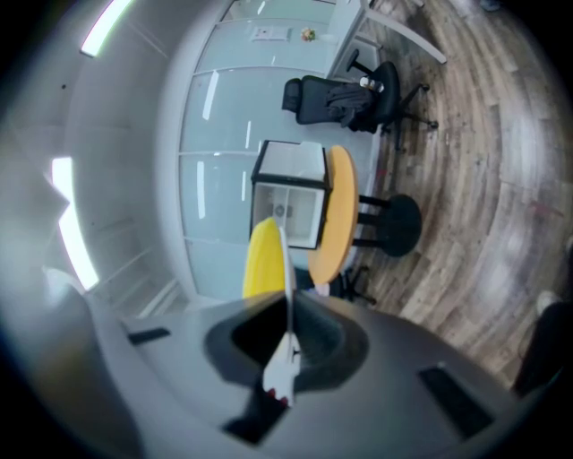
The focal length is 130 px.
How far off is the yellow corn cob at column 262, row 261 from whoever took this picture? -> 0.138m
how about point column 352, row 195, is it farther than 0.7m from the camera -> No
How far away does point column 189, row 233 sit from the point where this was shot? -> 1.544m
